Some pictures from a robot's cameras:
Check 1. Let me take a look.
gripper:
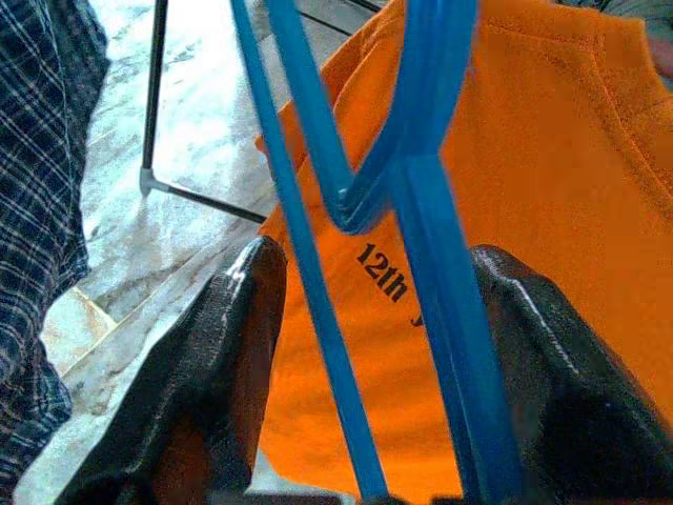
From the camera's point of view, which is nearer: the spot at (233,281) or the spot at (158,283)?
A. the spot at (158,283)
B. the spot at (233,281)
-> B. the spot at (233,281)
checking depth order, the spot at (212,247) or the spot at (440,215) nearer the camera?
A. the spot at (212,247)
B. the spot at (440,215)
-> B. the spot at (440,215)
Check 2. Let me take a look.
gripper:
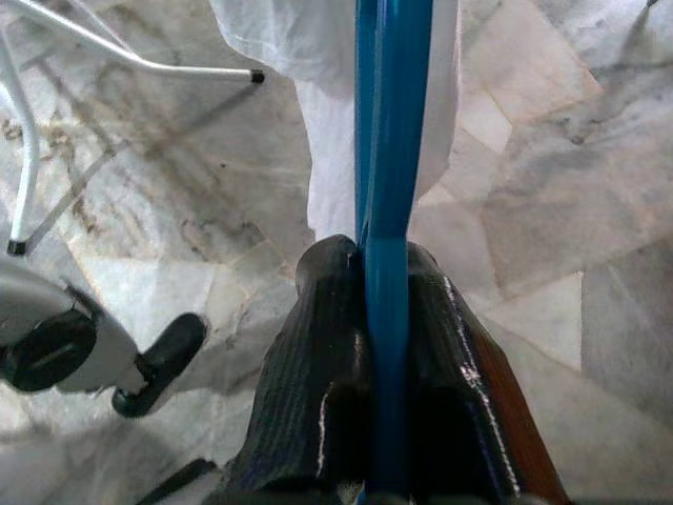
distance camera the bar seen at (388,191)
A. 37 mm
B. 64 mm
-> B. 64 mm
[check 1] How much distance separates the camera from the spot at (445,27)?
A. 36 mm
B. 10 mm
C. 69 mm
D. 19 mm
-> C. 69 mm
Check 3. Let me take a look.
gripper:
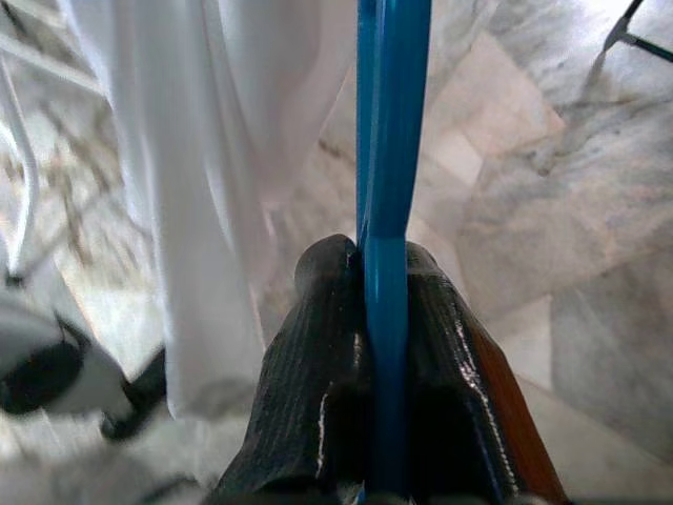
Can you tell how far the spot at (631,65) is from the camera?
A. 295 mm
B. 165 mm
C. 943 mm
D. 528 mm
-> C. 943 mm
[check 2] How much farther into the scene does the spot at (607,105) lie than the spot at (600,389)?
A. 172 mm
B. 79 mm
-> A. 172 mm
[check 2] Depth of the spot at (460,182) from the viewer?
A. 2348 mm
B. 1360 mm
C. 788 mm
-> C. 788 mm
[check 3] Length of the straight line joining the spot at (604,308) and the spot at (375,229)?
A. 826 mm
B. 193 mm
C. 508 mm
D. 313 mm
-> A. 826 mm
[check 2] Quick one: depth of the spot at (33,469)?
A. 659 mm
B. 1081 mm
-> A. 659 mm
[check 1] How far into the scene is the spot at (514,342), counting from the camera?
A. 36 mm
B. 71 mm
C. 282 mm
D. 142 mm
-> B. 71 mm
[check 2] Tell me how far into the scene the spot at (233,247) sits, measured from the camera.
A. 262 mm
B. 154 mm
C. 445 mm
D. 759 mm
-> D. 759 mm
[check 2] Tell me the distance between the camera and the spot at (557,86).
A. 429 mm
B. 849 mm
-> B. 849 mm
